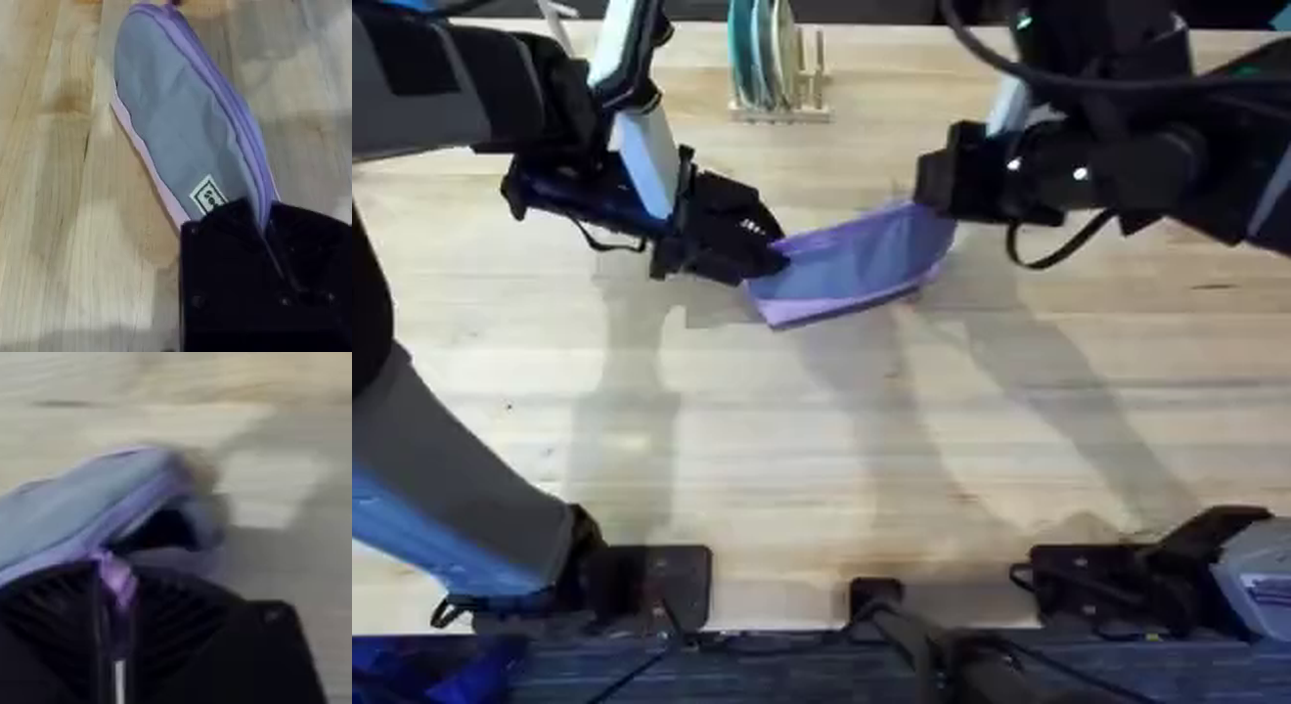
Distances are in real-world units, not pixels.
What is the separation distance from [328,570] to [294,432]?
0.065 meters

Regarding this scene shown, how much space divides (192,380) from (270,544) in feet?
0.281

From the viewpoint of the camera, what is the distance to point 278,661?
0.136m

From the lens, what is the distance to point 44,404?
0.314 m

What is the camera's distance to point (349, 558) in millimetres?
295

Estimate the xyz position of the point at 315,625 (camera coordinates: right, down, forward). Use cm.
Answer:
(6.3, 4.5, 29.8)

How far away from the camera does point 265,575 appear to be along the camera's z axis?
30.1cm

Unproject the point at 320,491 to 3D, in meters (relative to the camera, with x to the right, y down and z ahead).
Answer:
(0.064, -0.017, 0.295)

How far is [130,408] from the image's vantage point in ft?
1.007

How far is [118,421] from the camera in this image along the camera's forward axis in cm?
30.8

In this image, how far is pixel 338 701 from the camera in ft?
0.979

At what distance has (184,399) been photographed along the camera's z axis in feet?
0.993

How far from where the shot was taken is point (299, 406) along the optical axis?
29.5 centimetres

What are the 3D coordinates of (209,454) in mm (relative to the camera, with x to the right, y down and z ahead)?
(15, -35, 302)
